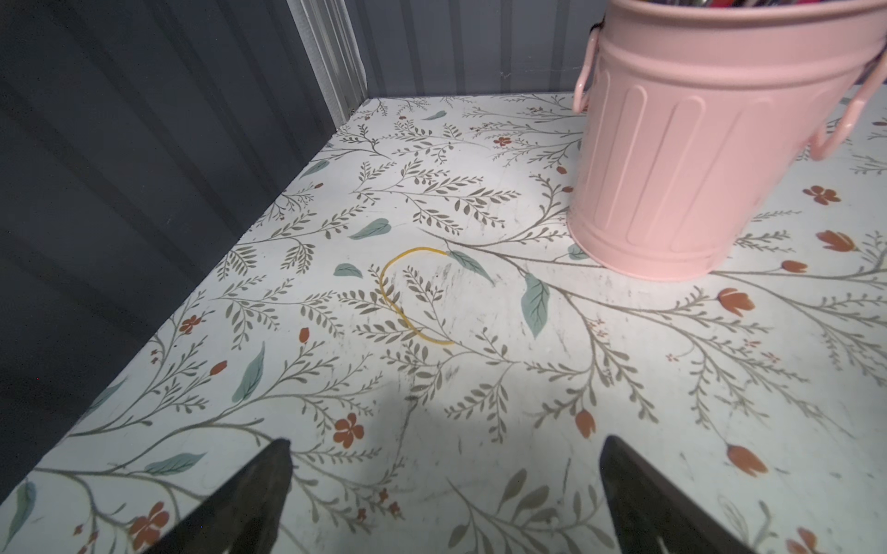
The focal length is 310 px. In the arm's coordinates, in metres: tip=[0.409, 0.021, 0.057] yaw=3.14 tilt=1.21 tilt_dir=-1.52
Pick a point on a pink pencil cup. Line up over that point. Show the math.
Pink pencil cup: pixel (713, 95)
Spot straight below the gripper: (457, 489)
Offset right in the picture ≈ 0.102 m
Offset up in the picture ≈ 0.088 m
Picture right, in the arm's axes = (cos(yaw), sin(yaw)) = (cos(3.14), sin(3.14)) = (-1.000, 0.002)
Picture up, in the arm's axes = (-sin(yaw), cos(yaw)) = (-0.002, -1.000)
Move = offset right × picture right + offset up × picture up = 0.102 × (-1.000, 0.002) + 0.088 × (-0.002, -1.000) = (-0.102, -0.088) m
New position = tip + move = (0.409, 0.021) + (-0.102, -0.088) = (0.307, -0.067) m
Distance to move = √((-0.102)² + (-0.088)²) = 0.135 m
Lined up already (within 0.02 m)? 0.135 ≥ 0.02, so no
